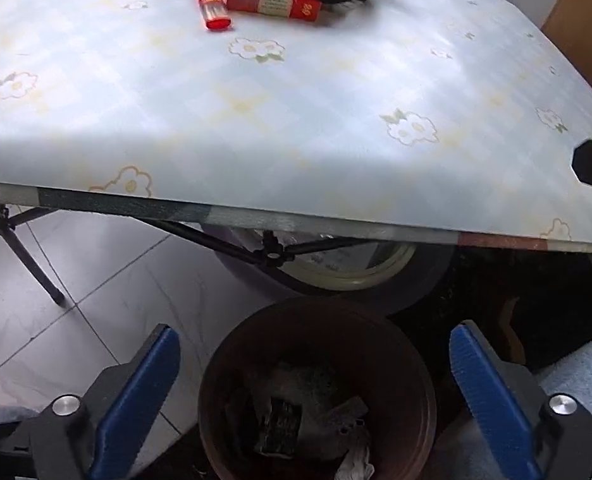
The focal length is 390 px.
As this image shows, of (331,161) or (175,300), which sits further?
(175,300)

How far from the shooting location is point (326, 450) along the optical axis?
19.36 inches

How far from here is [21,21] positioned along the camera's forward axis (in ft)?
0.853

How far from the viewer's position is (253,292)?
70.9 centimetres

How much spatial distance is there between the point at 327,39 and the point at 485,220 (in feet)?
0.674

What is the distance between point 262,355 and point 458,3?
585mm

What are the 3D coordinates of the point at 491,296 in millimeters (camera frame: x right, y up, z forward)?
(431, -130, 782)

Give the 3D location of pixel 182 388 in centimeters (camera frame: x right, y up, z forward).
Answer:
(-18.9, -24.8, 59.6)

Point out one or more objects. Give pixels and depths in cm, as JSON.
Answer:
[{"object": "dark wrapper", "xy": [279, 426], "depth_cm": 49.5}, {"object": "brown bin", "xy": [212, 406], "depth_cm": 37.2}]

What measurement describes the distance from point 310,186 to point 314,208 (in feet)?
0.045

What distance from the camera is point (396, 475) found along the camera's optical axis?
0.362 metres

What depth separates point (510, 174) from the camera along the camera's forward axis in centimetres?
26.6

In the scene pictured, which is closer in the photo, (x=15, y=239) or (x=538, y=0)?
(x=15, y=239)

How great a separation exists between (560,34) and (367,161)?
0.674 meters

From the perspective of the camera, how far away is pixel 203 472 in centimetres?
52.9

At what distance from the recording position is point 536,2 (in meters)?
0.921

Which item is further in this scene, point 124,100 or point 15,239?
point 15,239

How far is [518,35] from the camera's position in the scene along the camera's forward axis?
18.00 inches
